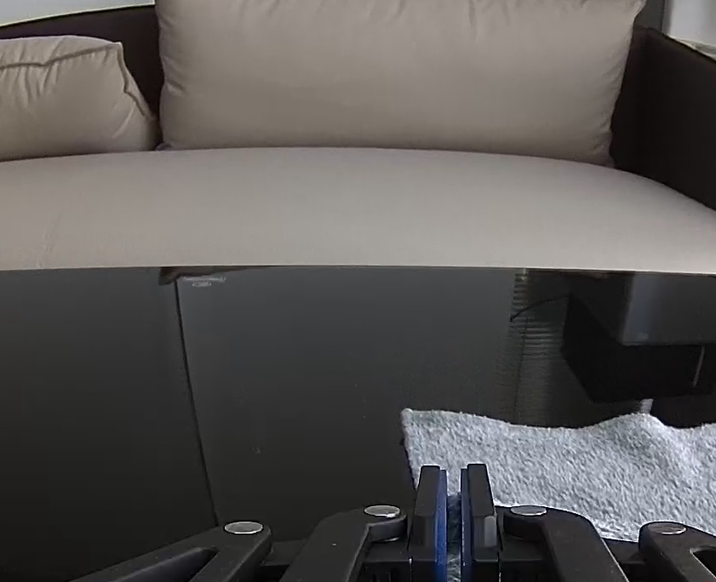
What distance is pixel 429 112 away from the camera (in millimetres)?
1185

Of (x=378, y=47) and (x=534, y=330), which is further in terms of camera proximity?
(x=378, y=47)

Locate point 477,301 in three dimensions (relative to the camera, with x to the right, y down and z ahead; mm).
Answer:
(89, 8, 475)

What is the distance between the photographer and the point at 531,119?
1.195m

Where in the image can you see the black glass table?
(146, 383)

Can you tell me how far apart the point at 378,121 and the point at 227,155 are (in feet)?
0.976

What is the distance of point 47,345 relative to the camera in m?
0.419

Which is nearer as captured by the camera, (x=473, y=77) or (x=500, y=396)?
(x=500, y=396)

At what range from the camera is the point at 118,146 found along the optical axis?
121.9 cm

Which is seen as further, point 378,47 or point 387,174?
point 378,47

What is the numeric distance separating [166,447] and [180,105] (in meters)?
1.047

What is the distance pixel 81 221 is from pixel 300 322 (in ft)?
1.529

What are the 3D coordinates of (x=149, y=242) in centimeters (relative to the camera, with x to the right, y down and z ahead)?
(-23.4, -5.5, 69.0)

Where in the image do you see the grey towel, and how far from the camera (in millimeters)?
(665, 476), 276 millimeters

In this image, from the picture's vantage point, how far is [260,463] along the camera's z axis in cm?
30.6

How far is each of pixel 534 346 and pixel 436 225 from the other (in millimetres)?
372

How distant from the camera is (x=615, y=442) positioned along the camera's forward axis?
1.004 ft

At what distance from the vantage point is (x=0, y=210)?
2.736 ft

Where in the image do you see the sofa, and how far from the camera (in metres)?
(316, 213), 0.780 metres

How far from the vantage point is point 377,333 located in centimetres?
43.1
